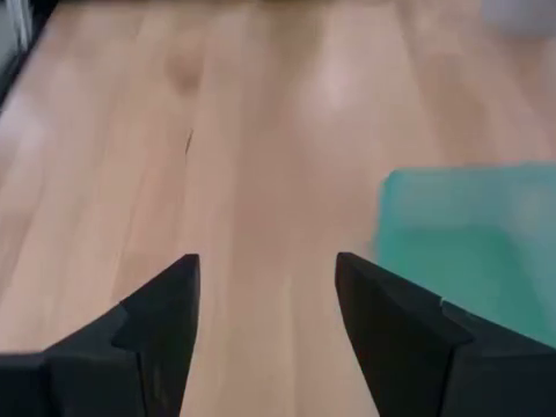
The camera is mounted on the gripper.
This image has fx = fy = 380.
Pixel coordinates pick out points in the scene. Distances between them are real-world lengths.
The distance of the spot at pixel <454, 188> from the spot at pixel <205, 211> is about 21.0cm.
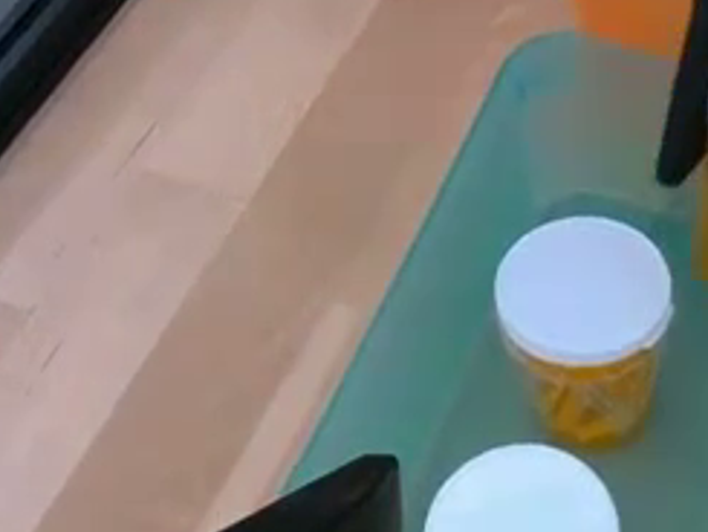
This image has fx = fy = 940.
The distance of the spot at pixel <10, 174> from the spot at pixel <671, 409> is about 26.1cm.
